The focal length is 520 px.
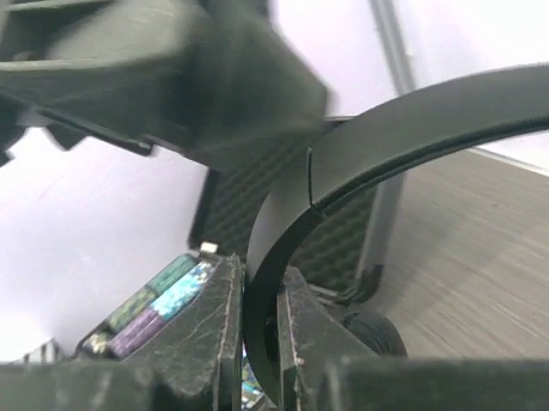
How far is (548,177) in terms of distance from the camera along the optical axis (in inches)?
26.99

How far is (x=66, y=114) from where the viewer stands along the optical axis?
0.563ft

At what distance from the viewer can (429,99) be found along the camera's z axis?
106 mm

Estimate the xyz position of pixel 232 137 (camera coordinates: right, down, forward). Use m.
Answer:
(-0.014, -0.023, 0.180)

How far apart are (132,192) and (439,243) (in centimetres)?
45.8

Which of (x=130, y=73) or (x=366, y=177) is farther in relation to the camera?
(x=130, y=73)

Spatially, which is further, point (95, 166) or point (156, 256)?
point (156, 256)

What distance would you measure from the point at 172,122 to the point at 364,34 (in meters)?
0.733

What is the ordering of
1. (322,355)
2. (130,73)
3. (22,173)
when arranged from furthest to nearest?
1. (22,173)
2. (130,73)
3. (322,355)

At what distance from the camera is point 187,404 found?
0.164ft

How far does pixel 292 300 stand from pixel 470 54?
2.396 ft

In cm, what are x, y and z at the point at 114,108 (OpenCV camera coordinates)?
(-5.7, -3.4, 18.3)

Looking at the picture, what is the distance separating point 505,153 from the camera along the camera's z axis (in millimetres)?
768

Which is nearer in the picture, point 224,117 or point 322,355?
point 322,355

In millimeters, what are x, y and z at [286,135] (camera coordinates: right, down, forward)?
(4, -22, 162)

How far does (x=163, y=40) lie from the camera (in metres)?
0.128

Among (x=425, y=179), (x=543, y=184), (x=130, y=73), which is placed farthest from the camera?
(x=425, y=179)

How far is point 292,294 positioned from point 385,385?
0.081 m

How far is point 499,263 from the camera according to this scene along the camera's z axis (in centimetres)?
59.0

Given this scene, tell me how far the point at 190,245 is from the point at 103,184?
6.29 inches

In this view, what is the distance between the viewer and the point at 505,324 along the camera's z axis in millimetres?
518

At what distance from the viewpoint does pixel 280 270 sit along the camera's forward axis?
11.8 cm

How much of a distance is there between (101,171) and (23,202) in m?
0.117
